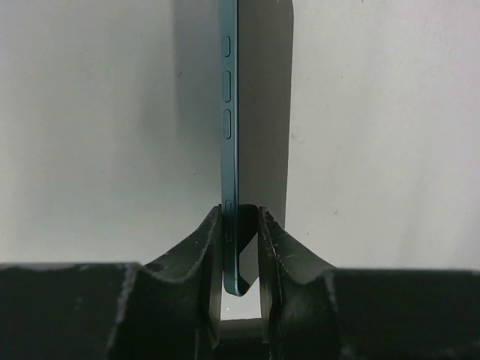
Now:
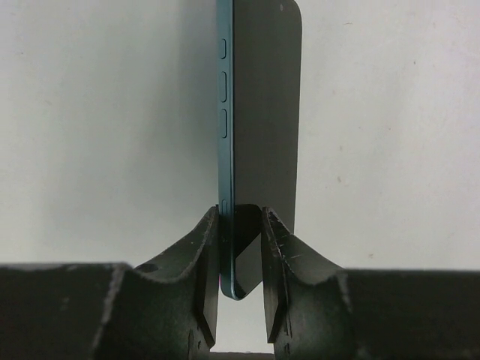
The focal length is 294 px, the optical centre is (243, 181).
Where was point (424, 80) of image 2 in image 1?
[374, 21]
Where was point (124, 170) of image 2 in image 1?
[58, 148]
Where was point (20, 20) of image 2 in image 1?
out of view
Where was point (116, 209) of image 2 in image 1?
[58, 190]
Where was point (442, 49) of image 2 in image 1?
out of view
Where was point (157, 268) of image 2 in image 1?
on the gripper
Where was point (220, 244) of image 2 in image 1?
moved
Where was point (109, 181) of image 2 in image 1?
[45, 161]
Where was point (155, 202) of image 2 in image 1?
[98, 179]
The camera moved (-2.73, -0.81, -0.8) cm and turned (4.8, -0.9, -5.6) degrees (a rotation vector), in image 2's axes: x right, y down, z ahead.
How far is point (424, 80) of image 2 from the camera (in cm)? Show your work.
In image 1: (374, 21)
Lens distortion: small
With the camera's turn undone = (374, 21) rotated by (-4.8, 0.9, 5.6) degrees = (388, 64)
Parallax in x = 388 - 424 = -36 px
Pixels from centre = 388 - 243 = 145 px
Depth = (focal length · move right - pixels from centre · move ahead) / parallax = (294 · (-2.73) - 145 · (-0.8)) / (-36) = (-802.62 - (-116)) / (-36) = -686.62 / (-36) = 19.1 cm
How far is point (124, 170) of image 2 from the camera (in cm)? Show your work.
In image 1: (58, 148)
Lens distortion: small
With the camera's turn undone = (58, 148) rotated by (-4.8, 0.9, 5.6) degrees = (69, 156)
Parallax in x = 69 - 124 = -55 px
Pixels from centre = 69 - 243 = -174 px
Depth = (focal length · move right - pixels from centre · move ahead) / parallax = (294 · (-2.73) - (-174) · (-0.8)) / (-55) = (-802.62 - 139.2) / (-55) = -941.82 / (-55) = 17.1 cm
